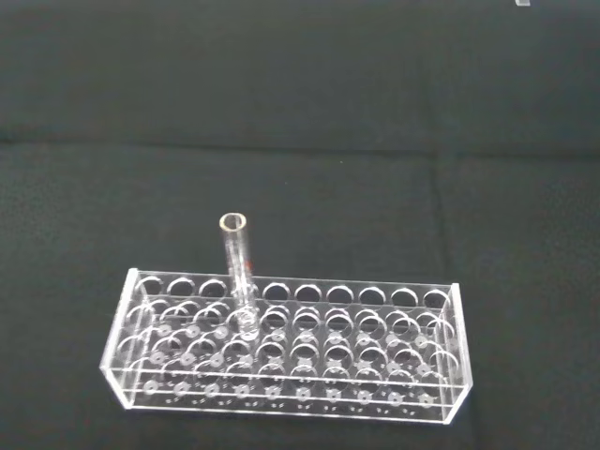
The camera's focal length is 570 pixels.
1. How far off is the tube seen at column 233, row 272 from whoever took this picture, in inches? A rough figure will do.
16 in.
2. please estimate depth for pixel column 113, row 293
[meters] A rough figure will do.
0.51 m.
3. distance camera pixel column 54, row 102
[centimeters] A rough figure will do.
68 cm.
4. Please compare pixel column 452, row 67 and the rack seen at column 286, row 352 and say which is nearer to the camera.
The rack seen at column 286, row 352.
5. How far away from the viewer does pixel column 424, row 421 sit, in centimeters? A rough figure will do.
44 cm.
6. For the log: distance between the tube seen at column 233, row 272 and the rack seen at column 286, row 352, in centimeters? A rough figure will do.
10 cm.
